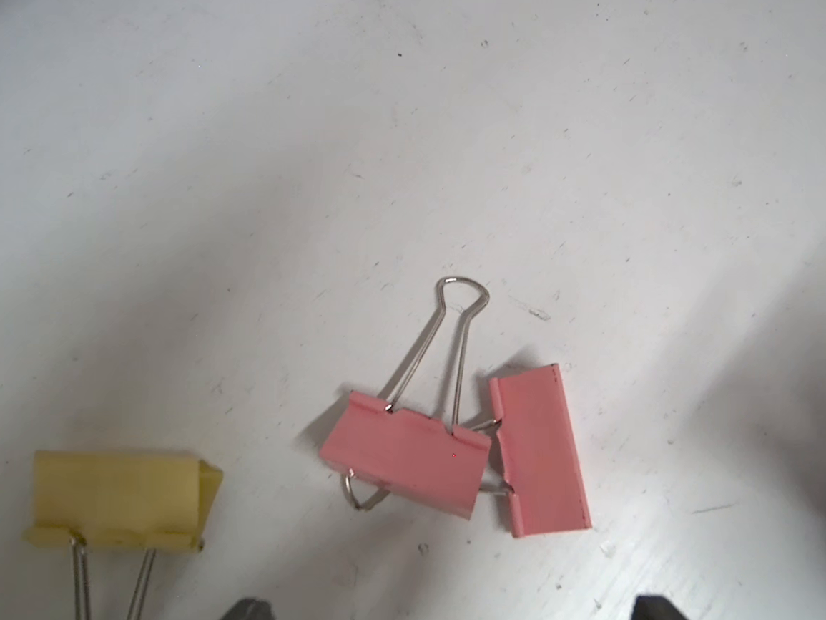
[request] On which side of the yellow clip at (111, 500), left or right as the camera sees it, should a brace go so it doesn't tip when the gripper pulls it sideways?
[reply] right
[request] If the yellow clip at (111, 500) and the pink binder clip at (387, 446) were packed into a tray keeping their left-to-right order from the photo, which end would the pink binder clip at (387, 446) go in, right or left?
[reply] right
